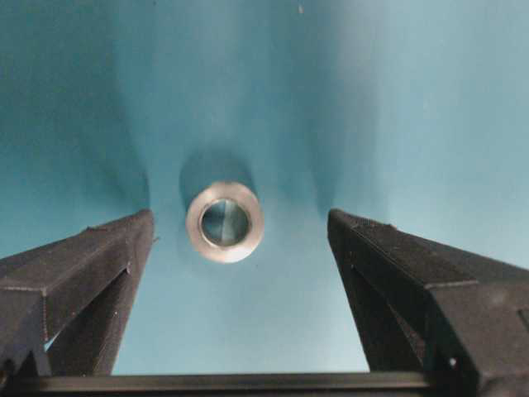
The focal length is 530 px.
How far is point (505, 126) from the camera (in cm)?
15.0
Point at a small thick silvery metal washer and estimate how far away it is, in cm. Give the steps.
Position in the image: (234, 192)
Endpoints: (224, 182), (224, 262)
Span in pixels = 262 - 182 = 80 px
Real span ≈ 2.3 cm
Depth = focal length · real span / span in pixels = 530 · 2.3 / 80 = 15.2 cm
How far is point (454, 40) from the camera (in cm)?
14.6
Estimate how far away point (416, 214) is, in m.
0.152
